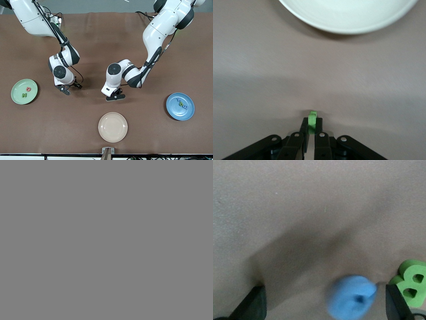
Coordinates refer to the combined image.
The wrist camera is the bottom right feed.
Operator: Relative to the gripper, how far over to the left or right is the blurred blue letter at <352, 298>? In millimetres, please. Roughly is fine.
Robot: 19 millimeters to the right
